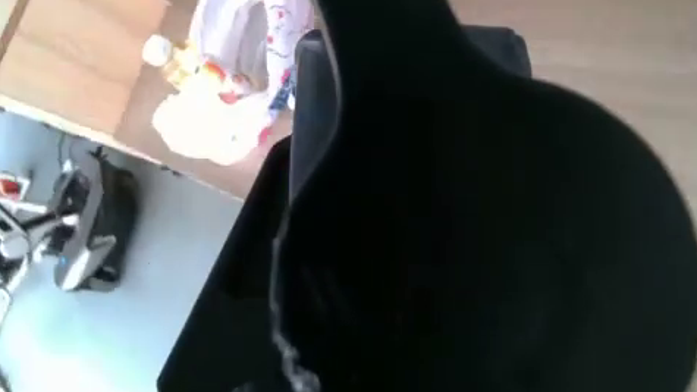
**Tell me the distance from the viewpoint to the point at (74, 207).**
Around 2.09m

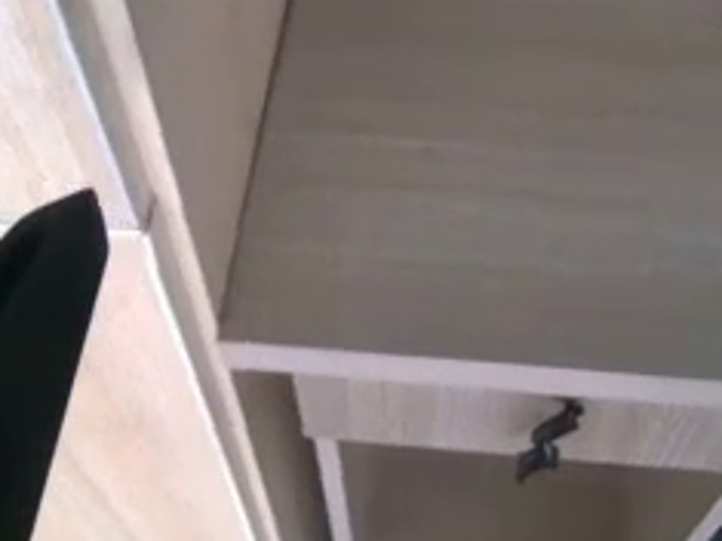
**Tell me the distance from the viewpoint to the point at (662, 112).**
Around 0.57m

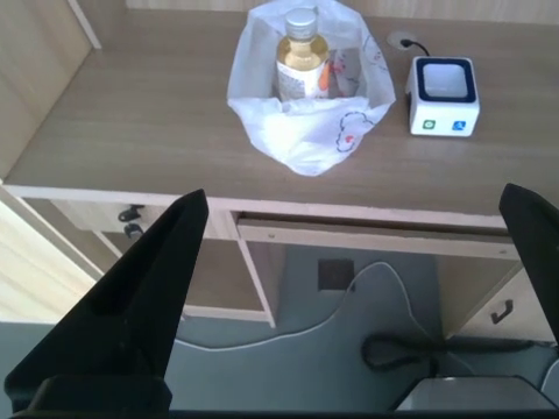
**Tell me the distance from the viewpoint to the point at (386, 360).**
Around 1.07m

